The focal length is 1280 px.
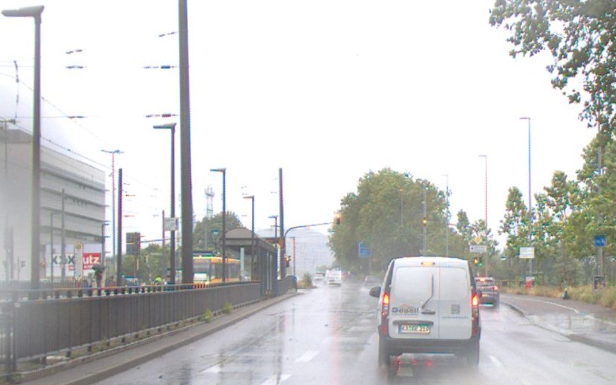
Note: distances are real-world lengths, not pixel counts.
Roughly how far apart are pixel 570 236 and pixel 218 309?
33.9 meters

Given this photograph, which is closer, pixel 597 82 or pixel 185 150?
pixel 597 82

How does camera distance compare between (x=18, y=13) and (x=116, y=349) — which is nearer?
(x=18, y=13)

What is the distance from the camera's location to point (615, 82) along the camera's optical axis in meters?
31.0

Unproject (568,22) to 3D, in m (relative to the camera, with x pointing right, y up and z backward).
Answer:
(5.50, 3.43, -26.87)

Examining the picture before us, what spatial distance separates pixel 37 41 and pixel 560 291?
6180 centimetres

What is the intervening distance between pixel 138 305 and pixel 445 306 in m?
6.53

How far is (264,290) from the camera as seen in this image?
6168cm

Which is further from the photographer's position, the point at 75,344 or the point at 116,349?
the point at 116,349

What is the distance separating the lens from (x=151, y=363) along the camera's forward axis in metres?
20.9

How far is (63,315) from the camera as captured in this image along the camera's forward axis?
60.5ft

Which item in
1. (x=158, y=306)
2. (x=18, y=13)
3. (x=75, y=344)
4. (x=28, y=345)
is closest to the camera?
(x=28, y=345)

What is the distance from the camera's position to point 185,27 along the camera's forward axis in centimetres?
3624

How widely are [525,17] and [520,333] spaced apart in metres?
7.84

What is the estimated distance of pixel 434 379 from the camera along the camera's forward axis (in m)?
20.7

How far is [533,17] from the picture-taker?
31.5 meters

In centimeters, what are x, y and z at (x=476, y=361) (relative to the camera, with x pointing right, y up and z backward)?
(279, -267, -2097)

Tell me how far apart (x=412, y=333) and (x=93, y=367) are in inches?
211

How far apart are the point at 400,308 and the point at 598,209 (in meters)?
38.0

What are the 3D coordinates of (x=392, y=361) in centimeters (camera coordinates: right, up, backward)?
(137, -263, -2083)

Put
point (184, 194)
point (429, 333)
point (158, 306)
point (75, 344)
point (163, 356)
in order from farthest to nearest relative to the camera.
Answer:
point (184, 194)
point (158, 306)
point (163, 356)
point (429, 333)
point (75, 344)

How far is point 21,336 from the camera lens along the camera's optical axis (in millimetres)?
16197

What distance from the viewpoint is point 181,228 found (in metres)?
30.8
